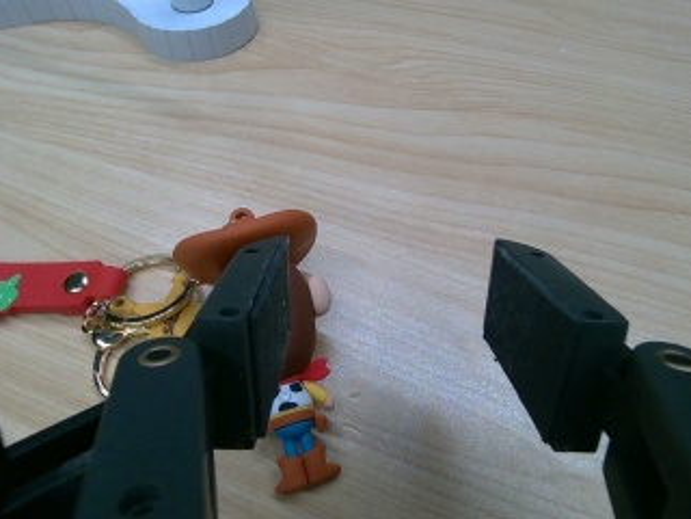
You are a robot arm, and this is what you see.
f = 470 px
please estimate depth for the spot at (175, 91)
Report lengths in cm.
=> 21 centimetres
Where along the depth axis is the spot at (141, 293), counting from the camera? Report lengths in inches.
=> 6 inches
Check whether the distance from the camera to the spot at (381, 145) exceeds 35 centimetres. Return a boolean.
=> false
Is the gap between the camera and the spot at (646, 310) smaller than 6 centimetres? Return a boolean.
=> false
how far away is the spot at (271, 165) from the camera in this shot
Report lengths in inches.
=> 7 inches
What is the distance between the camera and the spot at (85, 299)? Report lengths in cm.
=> 14 centimetres
